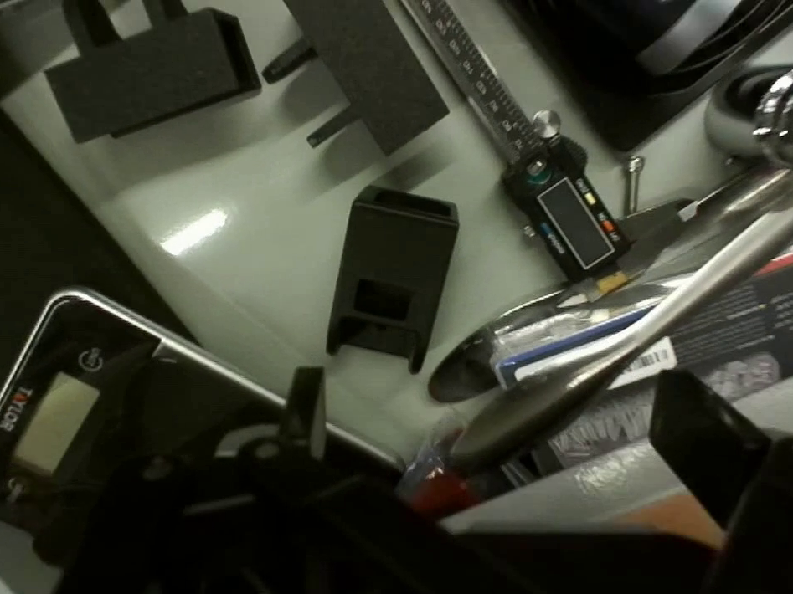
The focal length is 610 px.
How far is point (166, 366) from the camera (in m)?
0.295
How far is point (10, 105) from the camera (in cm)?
29.5
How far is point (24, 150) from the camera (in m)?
0.282
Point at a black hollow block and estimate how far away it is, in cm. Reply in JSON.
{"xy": [404, 224], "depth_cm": 24.7}
